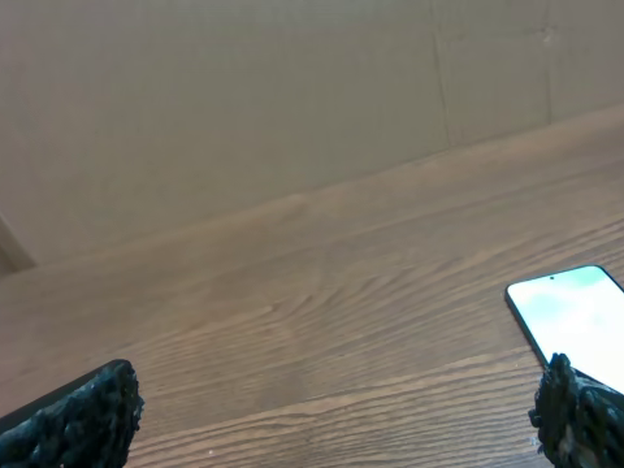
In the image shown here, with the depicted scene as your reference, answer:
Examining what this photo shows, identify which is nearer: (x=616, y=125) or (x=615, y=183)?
(x=615, y=183)

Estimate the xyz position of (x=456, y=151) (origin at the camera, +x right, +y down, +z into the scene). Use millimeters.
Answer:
(207, -117, 587)

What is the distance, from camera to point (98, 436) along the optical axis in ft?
0.279

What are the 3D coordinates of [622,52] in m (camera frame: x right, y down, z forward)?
(0.416, -0.244, 0.531)

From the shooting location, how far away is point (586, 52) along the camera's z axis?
0.533 meters

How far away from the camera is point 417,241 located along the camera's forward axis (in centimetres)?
42.8

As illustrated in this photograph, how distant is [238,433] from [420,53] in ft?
1.590

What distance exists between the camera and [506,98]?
1.847 ft

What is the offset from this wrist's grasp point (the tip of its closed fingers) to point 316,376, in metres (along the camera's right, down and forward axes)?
(-0.003, 0.074, 0.225)

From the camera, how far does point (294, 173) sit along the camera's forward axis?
0.621m

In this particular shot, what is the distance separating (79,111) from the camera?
585 millimetres

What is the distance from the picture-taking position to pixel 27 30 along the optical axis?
1.770 ft

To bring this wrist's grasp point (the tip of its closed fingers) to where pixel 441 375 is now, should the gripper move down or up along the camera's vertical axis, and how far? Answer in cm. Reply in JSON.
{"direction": "down", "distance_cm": 6.3}

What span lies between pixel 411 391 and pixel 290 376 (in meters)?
0.096

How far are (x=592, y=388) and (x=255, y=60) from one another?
54.9 cm

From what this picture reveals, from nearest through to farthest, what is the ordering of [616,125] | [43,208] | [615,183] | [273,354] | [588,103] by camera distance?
[273,354]
[615,183]
[616,125]
[588,103]
[43,208]

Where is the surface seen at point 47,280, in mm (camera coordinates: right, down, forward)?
(-382, 67, 641)

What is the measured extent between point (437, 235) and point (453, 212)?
1.76 inches

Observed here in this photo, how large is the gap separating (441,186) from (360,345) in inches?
10.27

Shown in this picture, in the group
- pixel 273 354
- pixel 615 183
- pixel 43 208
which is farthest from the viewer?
pixel 43 208

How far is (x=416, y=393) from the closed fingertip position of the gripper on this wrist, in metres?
0.207

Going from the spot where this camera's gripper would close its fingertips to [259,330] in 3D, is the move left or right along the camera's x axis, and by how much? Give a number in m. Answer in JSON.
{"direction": "left", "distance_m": 0.054}

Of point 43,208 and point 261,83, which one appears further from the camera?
point 43,208

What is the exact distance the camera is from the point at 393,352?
0.314 metres

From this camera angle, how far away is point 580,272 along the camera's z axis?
0.306 meters

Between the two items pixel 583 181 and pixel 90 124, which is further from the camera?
pixel 90 124

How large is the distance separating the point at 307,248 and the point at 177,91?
0.280 m
